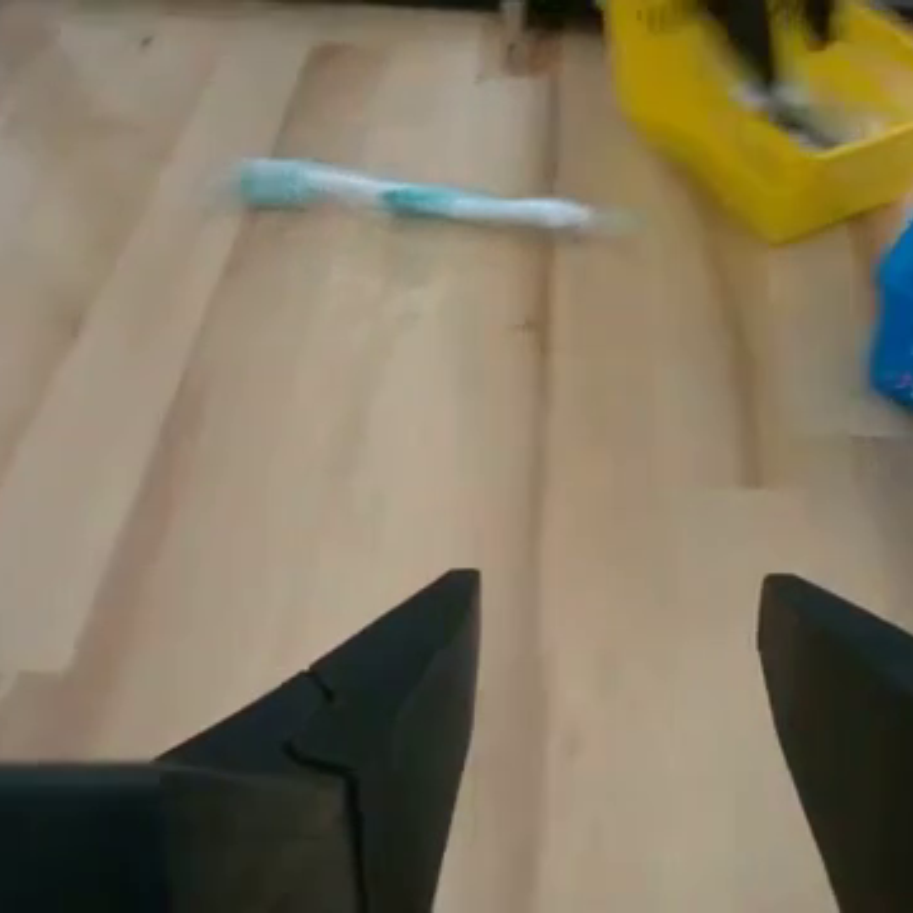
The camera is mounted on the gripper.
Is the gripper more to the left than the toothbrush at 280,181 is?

no

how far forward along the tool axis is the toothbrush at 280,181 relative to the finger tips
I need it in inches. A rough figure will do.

11 in forward.

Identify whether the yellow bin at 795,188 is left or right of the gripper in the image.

Pretty sure it's right.

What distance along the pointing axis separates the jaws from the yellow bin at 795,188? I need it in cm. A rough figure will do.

26 cm more.

